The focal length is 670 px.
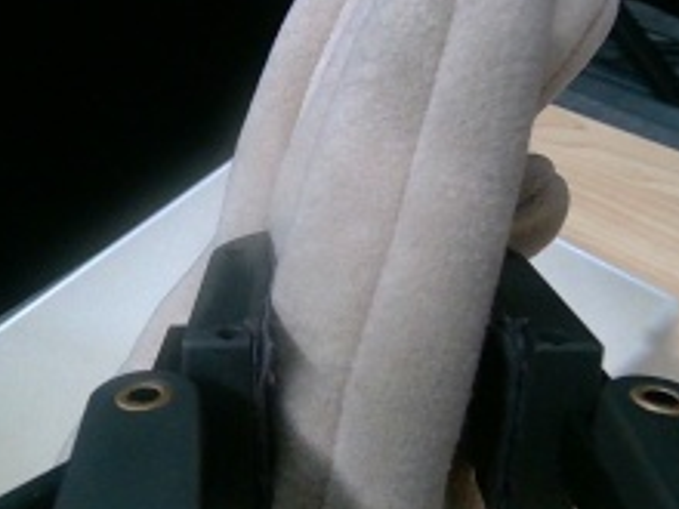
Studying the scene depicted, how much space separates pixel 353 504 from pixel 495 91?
0.048m

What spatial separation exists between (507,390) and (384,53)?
0.133ft

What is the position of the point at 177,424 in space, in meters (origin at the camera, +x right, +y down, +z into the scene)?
(-0.016, 0.017, 0.065)

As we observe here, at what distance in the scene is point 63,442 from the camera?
35.0 cm

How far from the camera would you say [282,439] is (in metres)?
0.079

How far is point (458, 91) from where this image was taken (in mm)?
74

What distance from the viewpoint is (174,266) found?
0.348 metres

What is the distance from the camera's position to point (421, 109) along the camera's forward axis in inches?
2.98

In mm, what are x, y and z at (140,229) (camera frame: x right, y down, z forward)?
(-99, -12, 328)

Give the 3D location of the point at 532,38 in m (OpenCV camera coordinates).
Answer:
(0.021, -0.024, 0.075)

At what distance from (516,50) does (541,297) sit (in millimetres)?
31

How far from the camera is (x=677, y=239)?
0.407m

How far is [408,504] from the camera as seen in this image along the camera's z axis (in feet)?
0.245

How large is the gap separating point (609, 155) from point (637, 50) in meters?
0.971

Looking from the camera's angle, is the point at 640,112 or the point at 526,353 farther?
the point at 640,112

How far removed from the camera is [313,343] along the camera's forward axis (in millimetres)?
78

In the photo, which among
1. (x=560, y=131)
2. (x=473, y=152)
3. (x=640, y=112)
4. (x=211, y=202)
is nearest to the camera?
(x=473, y=152)

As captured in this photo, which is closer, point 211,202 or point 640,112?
point 211,202

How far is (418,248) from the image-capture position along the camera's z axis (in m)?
0.075

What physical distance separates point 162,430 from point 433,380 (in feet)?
0.097

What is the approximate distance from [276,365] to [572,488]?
0.118 feet

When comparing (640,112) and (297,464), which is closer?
(297,464)

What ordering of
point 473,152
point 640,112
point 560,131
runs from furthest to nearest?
point 640,112
point 560,131
point 473,152
